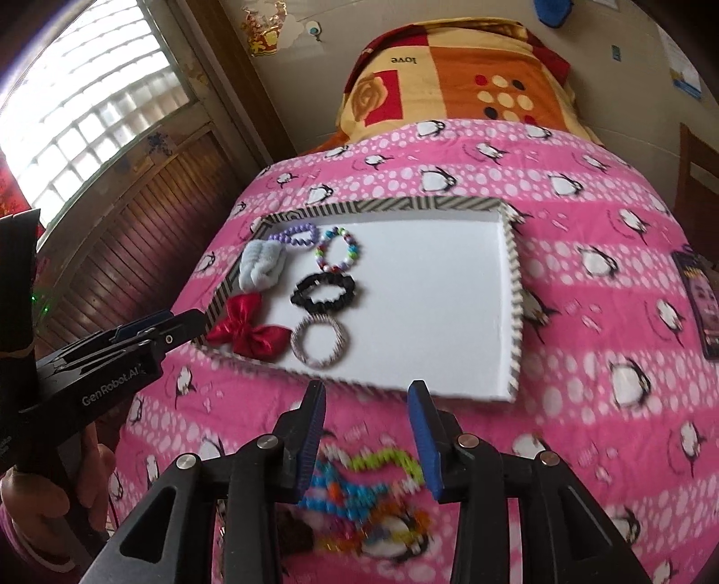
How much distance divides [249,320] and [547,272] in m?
0.327

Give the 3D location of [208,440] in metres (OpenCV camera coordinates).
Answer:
(-0.164, 0.130, 0.242)

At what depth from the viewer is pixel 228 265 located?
1.316 feet

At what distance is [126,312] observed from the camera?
40.3 centimetres

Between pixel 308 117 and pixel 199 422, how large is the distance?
2.769 ft

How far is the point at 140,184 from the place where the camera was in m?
0.382

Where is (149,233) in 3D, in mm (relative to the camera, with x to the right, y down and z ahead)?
(-447, -180, 437)

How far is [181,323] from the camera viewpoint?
151 millimetres

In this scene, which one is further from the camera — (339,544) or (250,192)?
(250,192)

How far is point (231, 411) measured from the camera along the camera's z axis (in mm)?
256

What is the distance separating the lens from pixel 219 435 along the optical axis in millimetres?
244

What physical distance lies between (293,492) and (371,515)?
0.473 feet

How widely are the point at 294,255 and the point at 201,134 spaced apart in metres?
0.501

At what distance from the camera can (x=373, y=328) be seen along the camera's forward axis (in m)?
0.260

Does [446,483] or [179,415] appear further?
[179,415]

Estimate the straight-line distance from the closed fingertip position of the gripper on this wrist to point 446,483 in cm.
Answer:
7.0

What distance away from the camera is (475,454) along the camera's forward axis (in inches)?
2.69

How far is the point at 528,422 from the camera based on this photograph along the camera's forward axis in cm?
17.4

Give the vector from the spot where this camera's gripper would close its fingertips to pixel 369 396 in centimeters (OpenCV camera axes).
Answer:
(0.5, 2.8, 9.6)

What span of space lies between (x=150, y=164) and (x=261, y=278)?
1.438ft

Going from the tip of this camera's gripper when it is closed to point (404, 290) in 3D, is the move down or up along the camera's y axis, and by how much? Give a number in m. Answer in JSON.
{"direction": "up", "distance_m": 0.065}

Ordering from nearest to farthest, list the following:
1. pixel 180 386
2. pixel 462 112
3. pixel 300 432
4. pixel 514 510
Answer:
pixel 300 432, pixel 514 510, pixel 180 386, pixel 462 112

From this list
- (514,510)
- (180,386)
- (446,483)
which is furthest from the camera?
(180,386)

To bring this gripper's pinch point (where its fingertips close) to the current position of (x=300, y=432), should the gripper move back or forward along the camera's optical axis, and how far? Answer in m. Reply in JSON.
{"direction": "back", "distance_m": 0.045}

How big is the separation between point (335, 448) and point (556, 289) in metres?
0.253

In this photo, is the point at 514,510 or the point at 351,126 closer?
the point at 514,510

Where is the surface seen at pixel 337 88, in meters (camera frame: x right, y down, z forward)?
(-0.069, -0.644, 0.575)
